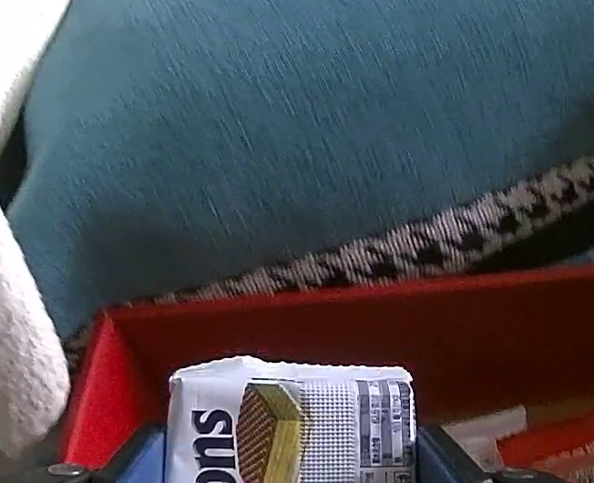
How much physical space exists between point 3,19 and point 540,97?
216 mm

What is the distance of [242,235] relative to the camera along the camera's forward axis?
239 millimetres

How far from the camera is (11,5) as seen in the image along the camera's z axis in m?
0.254

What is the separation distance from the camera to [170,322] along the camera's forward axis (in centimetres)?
25.0

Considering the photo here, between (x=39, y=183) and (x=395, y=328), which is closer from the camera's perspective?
(x=39, y=183)

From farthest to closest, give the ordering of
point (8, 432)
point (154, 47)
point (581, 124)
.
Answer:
point (581, 124), point (154, 47), point (8, 432)

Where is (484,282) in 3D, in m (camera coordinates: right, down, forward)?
(0.067, 0.014, 0.235)

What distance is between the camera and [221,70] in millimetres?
230

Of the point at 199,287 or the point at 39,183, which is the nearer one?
the point at 39,183

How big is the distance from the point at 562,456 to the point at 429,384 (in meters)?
0.070

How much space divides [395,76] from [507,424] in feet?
0.434

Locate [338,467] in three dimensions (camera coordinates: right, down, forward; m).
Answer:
(0.009, 0.047, 0.138)

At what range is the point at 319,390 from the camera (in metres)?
0.146

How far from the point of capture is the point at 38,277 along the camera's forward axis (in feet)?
0.744

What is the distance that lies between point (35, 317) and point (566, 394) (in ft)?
0.691

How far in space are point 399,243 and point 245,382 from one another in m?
0.117

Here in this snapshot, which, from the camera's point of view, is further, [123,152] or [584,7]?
[584,7]

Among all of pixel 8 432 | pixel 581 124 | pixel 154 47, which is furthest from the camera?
pixel 581 124

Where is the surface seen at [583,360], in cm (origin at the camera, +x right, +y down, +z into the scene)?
(11.6, 4.7, 25.5)

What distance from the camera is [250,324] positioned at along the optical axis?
0.250 meters

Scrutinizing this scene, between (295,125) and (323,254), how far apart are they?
4.9 cm

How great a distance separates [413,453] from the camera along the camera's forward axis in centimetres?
14.0

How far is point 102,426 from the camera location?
23.0 centimetres
